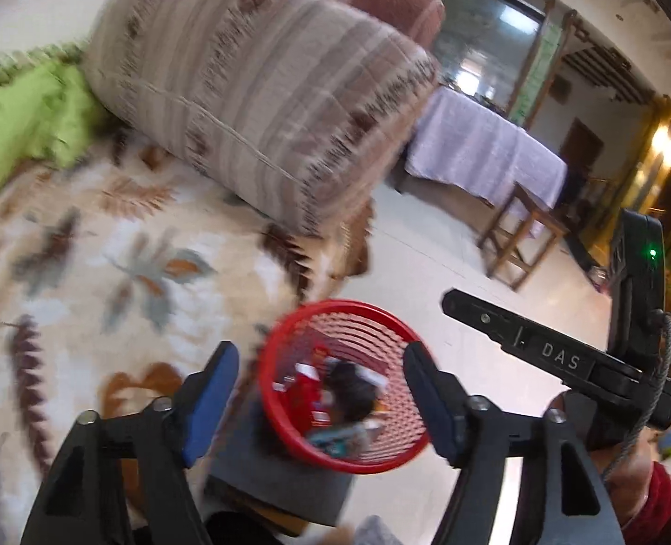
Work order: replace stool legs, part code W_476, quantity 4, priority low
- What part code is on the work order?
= The part code is W_476.
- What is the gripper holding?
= Nothing, it's open
- Let me know the depth of the point at <351, 396>. Measure in centimetres. Number only.
= 31.1
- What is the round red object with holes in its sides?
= It is a plastic basket with assorted items inside.
- For the log: distance between the spot at <235, 286> and the spot at <481, 215>, in centimetres? Number only.
= 222.1
- What is the direct line distance between the point at <351, 396> and the spot at <315, 216>, in centimetres? Number only.
= 23.2
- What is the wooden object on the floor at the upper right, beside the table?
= A wooden stool
